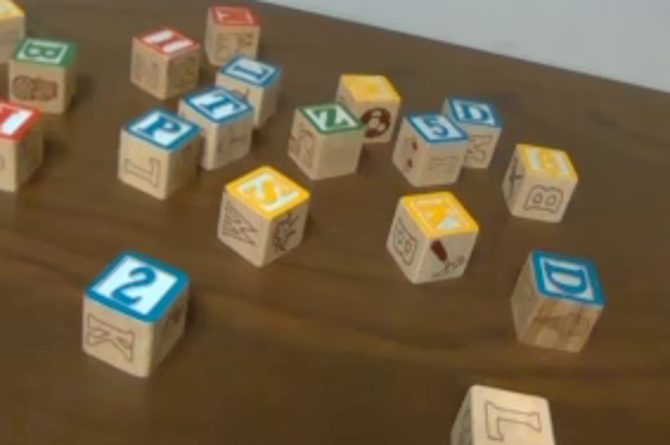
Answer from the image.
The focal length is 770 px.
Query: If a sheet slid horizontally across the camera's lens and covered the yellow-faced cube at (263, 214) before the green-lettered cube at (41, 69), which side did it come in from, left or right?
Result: right
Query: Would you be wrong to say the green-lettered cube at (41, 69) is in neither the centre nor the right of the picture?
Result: no
